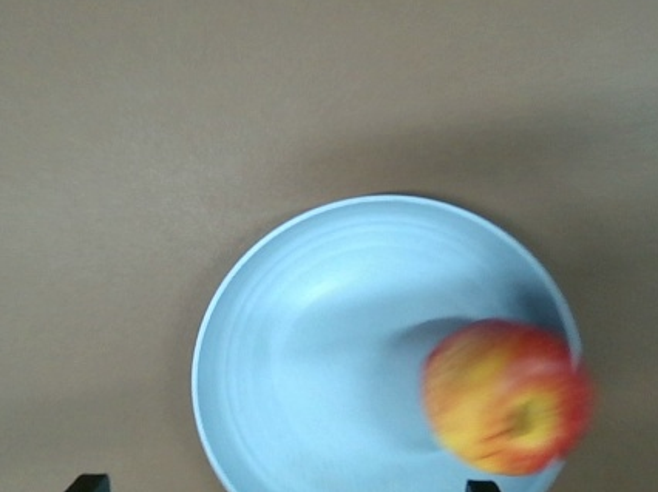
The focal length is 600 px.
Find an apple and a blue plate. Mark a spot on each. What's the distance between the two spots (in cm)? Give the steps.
Apple: pixel (504, 389), depth ≈ 26.2 cm
Blue plate: pixel (323, 324), depth ≈ 32.3 cm
Gap in the image plane ≈ 8.3 cm
Depth gap = 32.3 - 26.2 = 6.1 cm
Straight-line distance = √(gap in the image plane² + depth gap²) = √(8.3² + 6.1²) = 10.3 cm
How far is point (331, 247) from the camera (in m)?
0.311
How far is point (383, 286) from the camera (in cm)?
31.8
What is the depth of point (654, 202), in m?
0.312
